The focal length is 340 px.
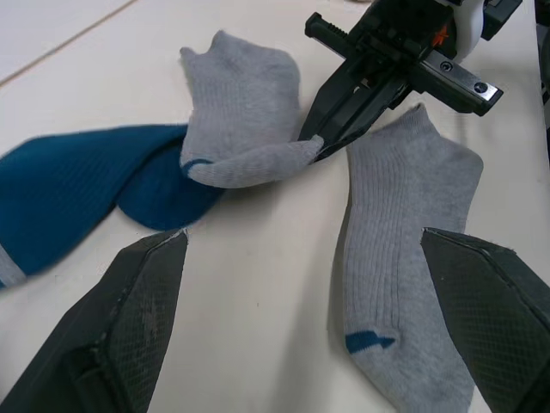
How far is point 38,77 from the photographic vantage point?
0.763 feet

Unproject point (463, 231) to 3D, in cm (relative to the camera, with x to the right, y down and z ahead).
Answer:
(11.4, 1.5, 20.4)

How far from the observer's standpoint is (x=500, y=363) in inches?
2.59

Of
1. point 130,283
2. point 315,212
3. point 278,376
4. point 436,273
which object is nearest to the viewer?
point 130,283

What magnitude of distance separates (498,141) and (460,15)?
5.48 inches

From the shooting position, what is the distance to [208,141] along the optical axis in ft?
0.673

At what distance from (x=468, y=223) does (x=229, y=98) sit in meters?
0.175

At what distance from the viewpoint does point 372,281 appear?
172 mm

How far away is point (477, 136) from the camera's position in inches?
10.44

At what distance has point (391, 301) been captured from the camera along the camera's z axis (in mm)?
165

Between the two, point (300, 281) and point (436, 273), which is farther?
point (300, 281)

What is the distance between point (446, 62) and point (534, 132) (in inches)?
6.83

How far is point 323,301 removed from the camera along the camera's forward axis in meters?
0.174

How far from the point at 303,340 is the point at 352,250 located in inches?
2.10

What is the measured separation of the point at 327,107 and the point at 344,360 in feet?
0.414

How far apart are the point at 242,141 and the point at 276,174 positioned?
0.197 ft

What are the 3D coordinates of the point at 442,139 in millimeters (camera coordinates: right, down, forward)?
(119, -47, 241)

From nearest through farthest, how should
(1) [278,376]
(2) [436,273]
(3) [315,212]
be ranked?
1. (2) [436,273]
2. (1) [278,376]
3. (3) [315,212]

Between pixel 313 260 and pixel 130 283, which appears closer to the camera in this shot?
pixel 130 283

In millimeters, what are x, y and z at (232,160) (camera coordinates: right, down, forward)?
(-19, -21, 154)

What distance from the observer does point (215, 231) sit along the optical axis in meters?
0.186

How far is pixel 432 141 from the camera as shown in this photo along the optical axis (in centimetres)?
23.7

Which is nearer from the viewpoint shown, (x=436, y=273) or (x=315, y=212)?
(x=436, y=273)
